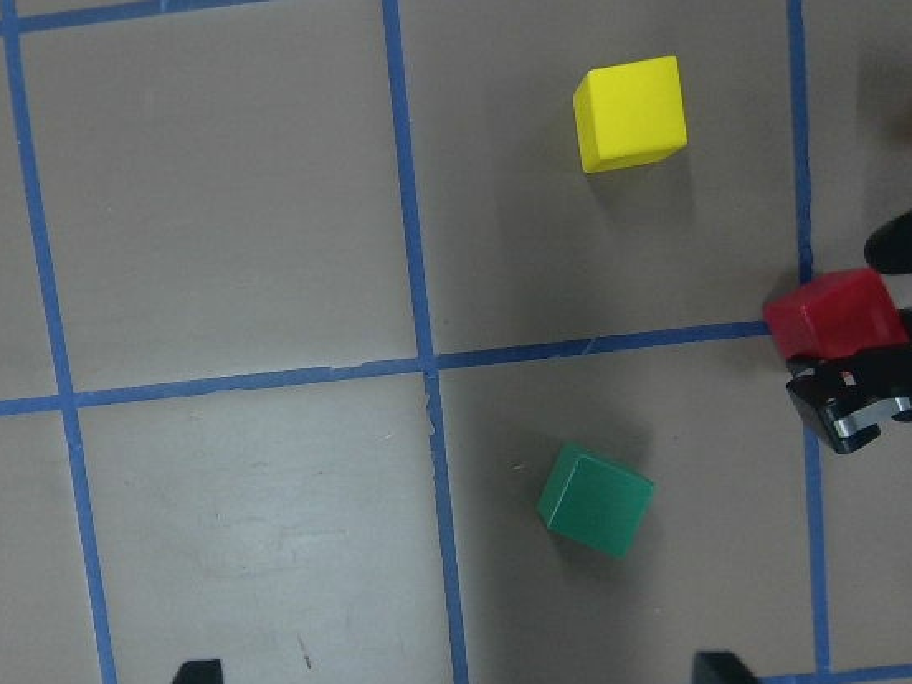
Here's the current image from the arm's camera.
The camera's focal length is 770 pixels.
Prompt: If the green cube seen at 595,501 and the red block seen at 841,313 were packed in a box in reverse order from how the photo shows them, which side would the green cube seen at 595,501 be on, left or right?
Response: right

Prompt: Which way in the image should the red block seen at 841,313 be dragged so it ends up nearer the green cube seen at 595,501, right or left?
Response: left

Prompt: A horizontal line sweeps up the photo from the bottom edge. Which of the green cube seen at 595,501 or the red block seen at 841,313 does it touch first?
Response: the green cube

